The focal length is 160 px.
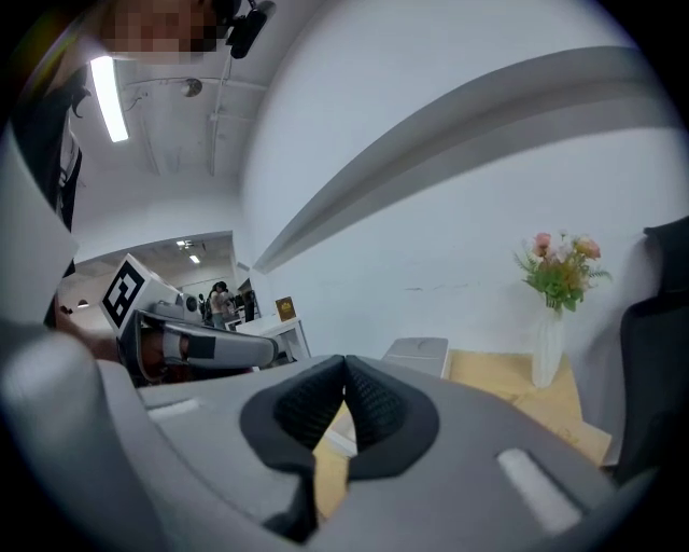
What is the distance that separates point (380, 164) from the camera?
1.873 feet

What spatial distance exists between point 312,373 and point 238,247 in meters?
2.634

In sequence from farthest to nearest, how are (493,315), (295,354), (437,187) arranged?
(295,354)
(437,187)
(493,315)

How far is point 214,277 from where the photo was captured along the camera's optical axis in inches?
187.47

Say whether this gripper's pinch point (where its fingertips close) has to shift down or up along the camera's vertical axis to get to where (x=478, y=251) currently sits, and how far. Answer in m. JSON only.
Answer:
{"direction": "up", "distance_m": 0.125}

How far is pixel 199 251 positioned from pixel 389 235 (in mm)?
5781

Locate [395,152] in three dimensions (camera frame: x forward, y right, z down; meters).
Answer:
(0.503, 0.190, -0.453)

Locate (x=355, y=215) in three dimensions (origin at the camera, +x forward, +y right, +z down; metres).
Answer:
(0.778, 0.058, -0.297)

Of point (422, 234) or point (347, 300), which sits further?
point (347, 300)

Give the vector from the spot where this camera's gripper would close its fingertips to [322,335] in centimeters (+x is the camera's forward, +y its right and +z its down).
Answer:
(117.0, -17.1, 44.7)

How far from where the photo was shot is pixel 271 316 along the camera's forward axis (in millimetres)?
1865

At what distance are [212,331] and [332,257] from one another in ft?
2.900

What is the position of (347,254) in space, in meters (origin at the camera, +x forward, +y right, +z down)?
(0.880, 0.016, -0.108)

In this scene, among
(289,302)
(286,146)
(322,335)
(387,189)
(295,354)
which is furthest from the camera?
(295,354)

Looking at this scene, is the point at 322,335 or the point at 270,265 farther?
the point at 270,265

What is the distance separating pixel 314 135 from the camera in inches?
25.28

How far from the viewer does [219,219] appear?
2.002m

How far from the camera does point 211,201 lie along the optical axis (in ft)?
6.390

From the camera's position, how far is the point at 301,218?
0.968 metres

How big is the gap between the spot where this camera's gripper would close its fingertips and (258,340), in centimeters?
7.8

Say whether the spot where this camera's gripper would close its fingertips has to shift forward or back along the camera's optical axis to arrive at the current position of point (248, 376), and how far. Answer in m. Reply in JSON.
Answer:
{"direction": "back", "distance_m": 0.041}

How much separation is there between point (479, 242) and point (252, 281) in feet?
8.442

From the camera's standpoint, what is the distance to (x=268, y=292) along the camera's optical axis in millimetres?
2241

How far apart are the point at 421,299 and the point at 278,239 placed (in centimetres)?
115.1

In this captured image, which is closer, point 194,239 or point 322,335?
point 322,335

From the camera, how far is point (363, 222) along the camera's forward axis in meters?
0.753

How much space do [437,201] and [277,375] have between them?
24.63 inches
